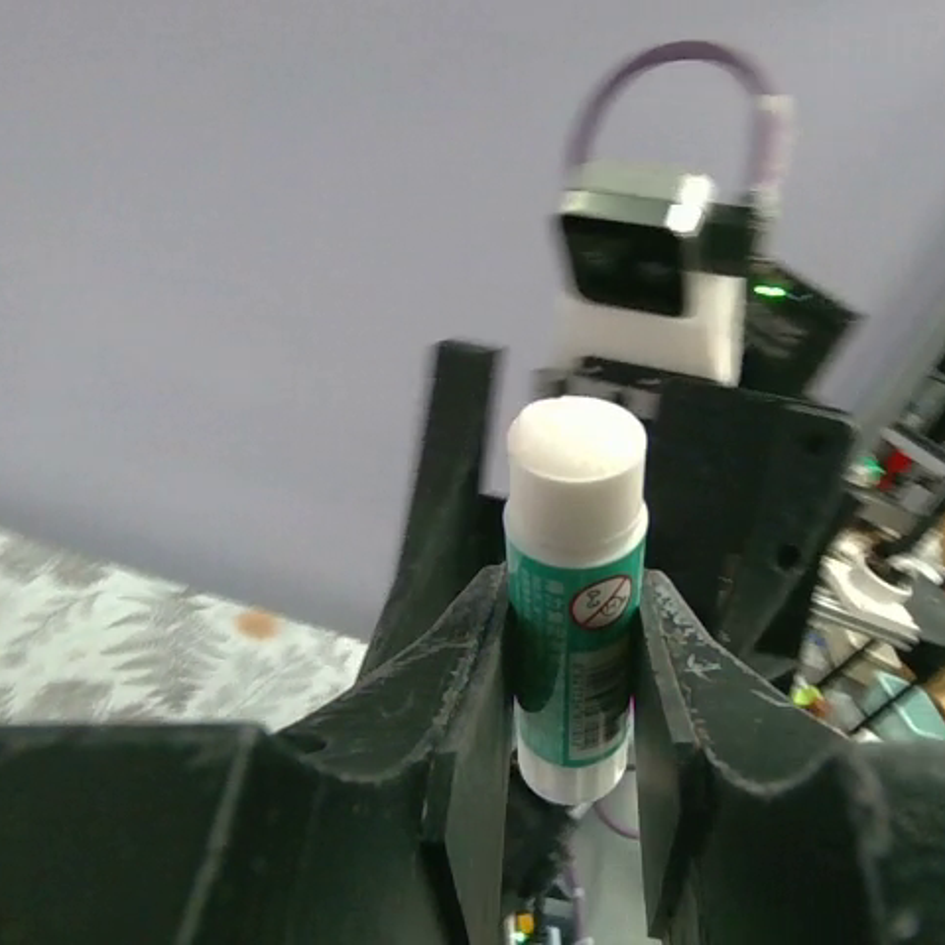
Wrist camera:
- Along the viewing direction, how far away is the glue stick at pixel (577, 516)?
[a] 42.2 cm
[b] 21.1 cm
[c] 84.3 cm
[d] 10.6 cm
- [d] 10.6 cm
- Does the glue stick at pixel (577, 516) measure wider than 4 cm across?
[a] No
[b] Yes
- [a] No
